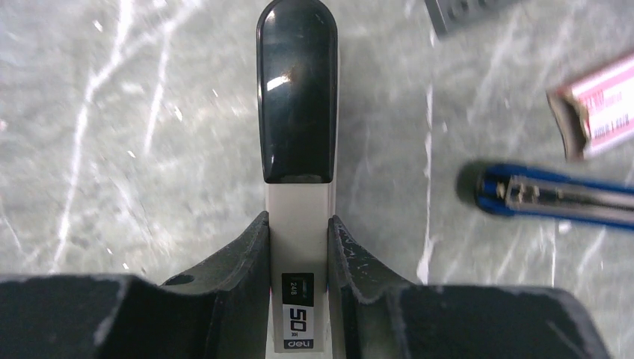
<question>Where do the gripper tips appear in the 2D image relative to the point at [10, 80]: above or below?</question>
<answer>below</answer>
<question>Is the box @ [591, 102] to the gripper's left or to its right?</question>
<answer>right</answer>
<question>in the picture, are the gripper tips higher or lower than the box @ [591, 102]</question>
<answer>lower</answer>
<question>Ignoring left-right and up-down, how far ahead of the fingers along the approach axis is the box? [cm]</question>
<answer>5.4 centimeters</answer>
